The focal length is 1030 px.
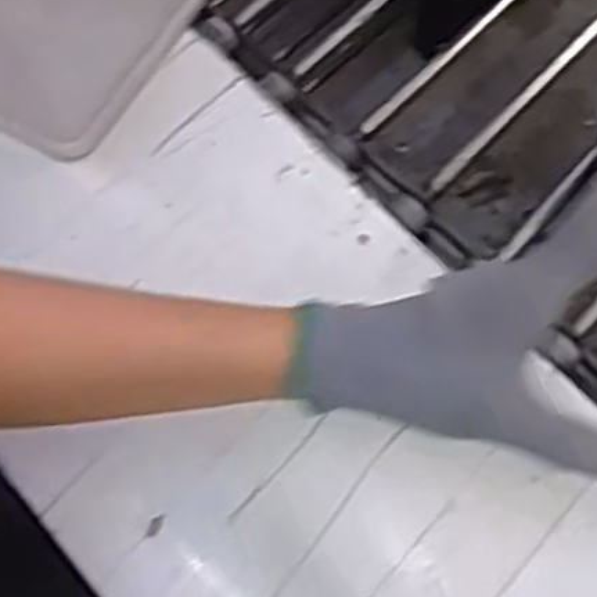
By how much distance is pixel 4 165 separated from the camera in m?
0.603

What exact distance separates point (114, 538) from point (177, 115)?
0.754ft

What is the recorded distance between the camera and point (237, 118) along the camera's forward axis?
58.8 centimetres

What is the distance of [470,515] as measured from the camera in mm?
503

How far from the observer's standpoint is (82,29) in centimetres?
53.9

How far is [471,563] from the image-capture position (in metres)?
0.499

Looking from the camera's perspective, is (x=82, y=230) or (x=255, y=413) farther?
(x=82, y=230)

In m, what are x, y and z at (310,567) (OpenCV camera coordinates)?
(0.007, 0.124, 0.508)

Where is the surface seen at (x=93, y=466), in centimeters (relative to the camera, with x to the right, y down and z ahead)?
(-10.1, 8.1, 53.7)

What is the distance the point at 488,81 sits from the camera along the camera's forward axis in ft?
2.716

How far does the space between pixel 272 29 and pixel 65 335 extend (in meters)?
0.304

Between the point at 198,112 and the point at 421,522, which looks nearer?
the point at 421,522

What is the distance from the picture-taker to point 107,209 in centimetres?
58.5

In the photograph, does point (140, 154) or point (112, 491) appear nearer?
point (112, 491)

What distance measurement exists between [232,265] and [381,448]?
12.9 cm

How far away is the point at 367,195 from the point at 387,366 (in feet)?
0.557

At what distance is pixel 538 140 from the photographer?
0.792m

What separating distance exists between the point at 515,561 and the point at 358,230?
183 mm

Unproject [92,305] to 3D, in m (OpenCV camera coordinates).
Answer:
(-0.082, 0.002, 0.423)

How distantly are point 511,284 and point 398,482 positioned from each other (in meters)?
0.143

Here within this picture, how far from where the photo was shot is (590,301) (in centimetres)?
56.4
